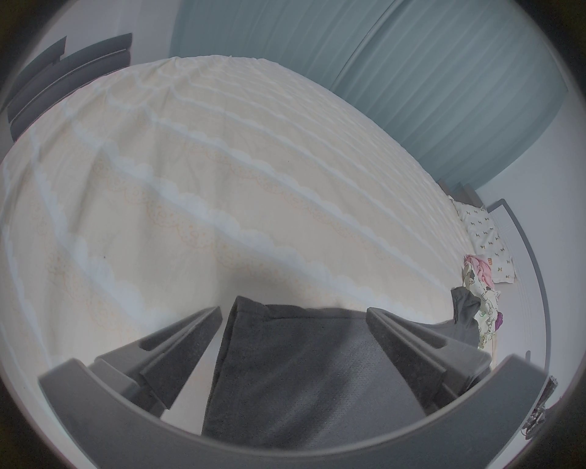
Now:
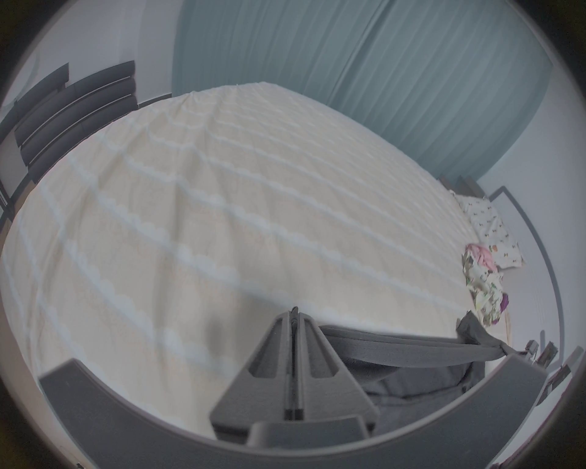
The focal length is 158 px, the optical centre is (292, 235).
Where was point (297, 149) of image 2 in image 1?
[284, 119]
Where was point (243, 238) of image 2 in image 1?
[162, 233]
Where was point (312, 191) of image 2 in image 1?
[295, 169]
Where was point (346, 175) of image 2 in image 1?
[344, 158]
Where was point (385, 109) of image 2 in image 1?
[391, 104]
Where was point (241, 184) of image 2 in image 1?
[188, 150]
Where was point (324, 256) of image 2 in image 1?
[299, 271]
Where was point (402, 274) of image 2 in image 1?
[407, 296]
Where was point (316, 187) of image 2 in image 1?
[301, 164]
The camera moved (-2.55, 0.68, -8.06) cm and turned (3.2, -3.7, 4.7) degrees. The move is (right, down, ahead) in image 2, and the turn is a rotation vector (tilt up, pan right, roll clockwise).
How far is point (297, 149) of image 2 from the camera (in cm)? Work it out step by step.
In image 1: (284, 119)
Lens distortion: too large to triangulate
Depth by eye ≈ 32.7 cm
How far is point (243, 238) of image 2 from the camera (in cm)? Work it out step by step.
In image 1: (162, 233)
Lens distortion: too large to triangulate
Depth by eye ≈ 17.3 cm
